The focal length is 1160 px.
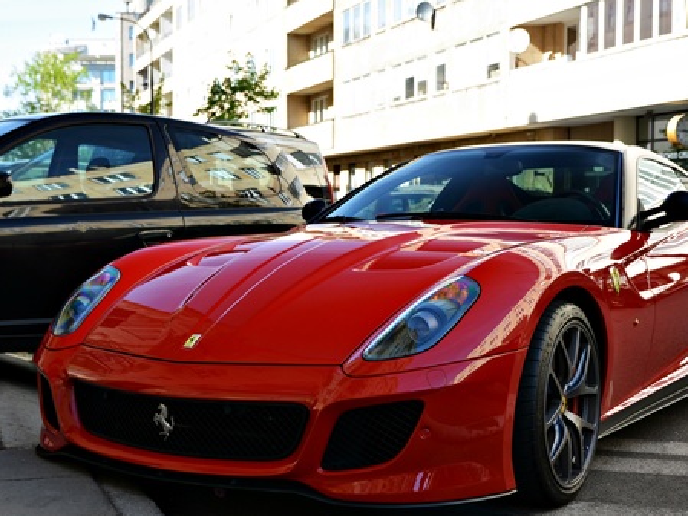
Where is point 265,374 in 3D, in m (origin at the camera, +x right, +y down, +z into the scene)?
(-0.25, 0.37, 3.66)

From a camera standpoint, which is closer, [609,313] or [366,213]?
[609,313]

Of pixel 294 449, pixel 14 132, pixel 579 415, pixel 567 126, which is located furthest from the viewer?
pixel 567 126

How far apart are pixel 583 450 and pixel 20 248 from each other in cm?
347

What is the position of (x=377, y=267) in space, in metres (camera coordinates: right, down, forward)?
(0.12, 0.03, 4.13)

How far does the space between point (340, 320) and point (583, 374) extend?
40.3 inches

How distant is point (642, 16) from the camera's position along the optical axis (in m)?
29.1

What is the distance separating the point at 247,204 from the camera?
722 centimetres

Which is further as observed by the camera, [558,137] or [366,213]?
[558,137]

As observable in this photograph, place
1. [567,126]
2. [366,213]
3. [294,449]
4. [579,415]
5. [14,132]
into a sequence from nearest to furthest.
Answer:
[294,449] → [579,415] → [366,213] → [14,132] → [567,126]

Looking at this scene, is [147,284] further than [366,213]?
No

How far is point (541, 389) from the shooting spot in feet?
12.5

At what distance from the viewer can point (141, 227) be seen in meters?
6.68

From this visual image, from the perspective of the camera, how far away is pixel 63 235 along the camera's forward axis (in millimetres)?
6477

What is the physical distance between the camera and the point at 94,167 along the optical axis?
681cm

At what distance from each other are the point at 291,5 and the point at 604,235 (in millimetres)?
53084

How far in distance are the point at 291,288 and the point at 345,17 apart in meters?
46.9

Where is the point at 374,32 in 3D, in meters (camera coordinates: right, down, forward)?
(1.23, -9.04, 46.42)

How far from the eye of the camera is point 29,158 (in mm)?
6643

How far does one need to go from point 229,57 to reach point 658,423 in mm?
64051

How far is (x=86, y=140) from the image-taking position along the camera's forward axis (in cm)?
684

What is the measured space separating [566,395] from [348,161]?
4939 cm

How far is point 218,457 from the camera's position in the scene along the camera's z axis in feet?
12.1
